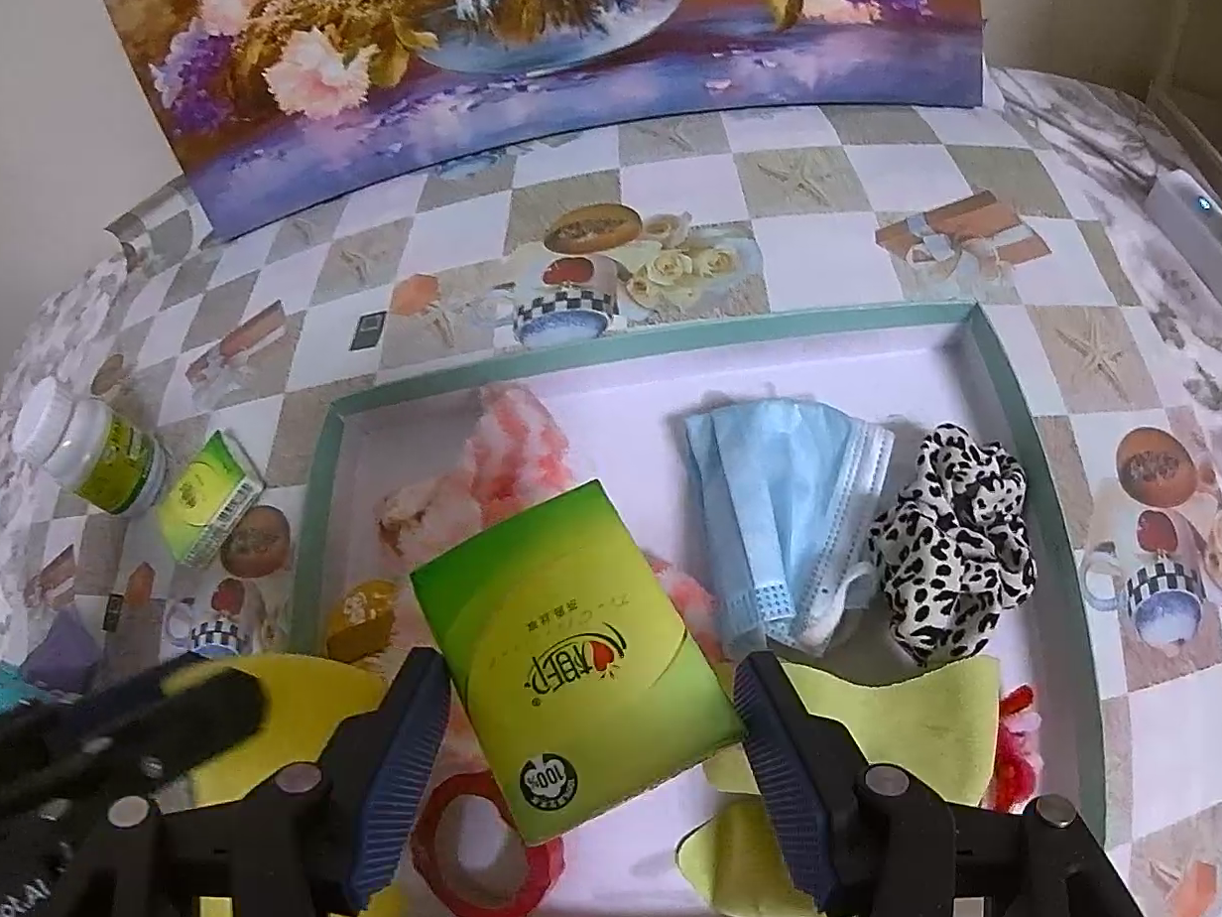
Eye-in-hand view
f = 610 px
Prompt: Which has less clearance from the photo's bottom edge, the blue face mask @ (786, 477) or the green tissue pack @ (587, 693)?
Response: The green tissue pack.

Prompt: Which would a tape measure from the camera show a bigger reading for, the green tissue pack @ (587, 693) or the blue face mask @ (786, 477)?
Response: The blue face mask.

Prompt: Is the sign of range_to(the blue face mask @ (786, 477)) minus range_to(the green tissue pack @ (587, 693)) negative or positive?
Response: Positive.

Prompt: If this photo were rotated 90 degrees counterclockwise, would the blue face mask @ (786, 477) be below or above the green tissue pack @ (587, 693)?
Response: Above.

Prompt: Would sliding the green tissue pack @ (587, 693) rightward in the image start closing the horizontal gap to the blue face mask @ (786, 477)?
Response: Yes.

